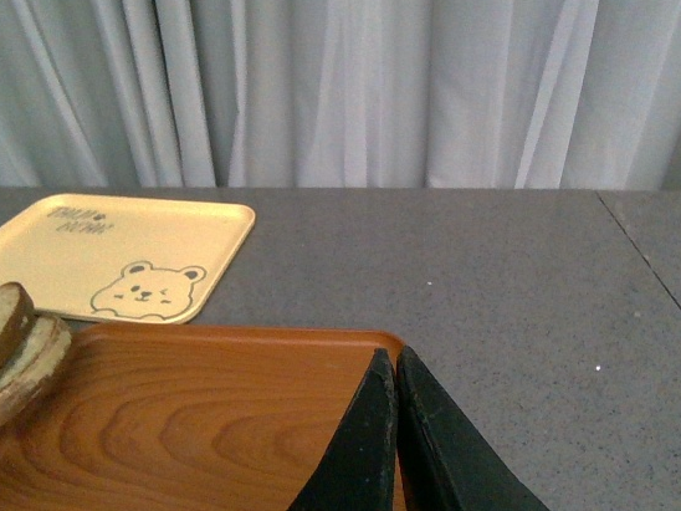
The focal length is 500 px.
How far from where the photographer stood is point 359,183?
69.0 cm

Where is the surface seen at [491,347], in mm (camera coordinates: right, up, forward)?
(132, -81, 430)

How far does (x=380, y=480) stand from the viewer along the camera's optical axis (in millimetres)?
65

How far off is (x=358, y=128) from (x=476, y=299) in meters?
0.278

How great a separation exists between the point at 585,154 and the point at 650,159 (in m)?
0.099

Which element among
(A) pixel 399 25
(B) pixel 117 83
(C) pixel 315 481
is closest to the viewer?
(C) pixel 315 481

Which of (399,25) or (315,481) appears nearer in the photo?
(315,481)

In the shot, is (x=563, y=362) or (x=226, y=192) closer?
(x=563, y=362)

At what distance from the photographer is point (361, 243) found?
576 millimetres

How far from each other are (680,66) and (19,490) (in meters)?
0.769

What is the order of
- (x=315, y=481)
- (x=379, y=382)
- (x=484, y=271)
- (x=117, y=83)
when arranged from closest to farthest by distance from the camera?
(x=315, y=481), (x=379, y=382), (x=484, y=271), (x=117, y=83)

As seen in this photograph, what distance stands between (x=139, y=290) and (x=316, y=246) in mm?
193

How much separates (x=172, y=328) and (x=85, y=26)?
0.420 m

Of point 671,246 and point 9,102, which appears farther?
point 9,102

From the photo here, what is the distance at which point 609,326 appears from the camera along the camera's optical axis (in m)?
0.448

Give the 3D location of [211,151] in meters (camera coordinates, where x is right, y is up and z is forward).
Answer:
(-0.178, 0.145, 0.690)

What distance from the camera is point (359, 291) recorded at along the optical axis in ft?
1.641

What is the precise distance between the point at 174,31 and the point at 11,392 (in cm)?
43.8

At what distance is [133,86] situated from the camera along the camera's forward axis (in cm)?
63.4

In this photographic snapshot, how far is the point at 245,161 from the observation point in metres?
0.687

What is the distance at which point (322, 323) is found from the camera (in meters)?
0.463

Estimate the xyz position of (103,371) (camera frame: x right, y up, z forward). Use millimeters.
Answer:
(-198, -97, 418)

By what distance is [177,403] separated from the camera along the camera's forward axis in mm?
388
